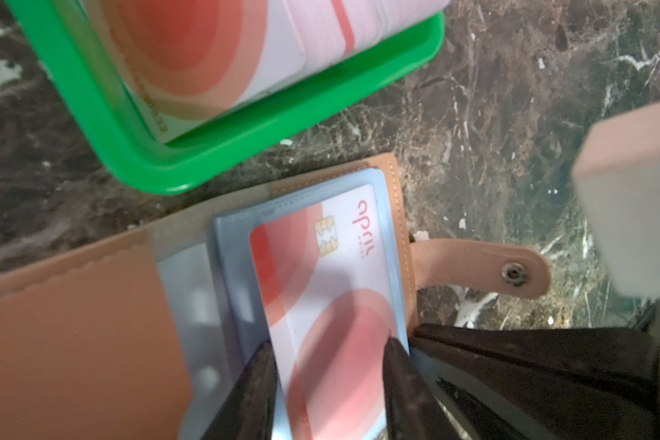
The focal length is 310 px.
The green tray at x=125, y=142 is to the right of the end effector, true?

nope

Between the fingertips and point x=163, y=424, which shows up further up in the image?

the fingertips

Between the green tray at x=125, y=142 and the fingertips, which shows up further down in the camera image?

the fingertips

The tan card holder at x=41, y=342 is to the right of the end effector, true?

nope

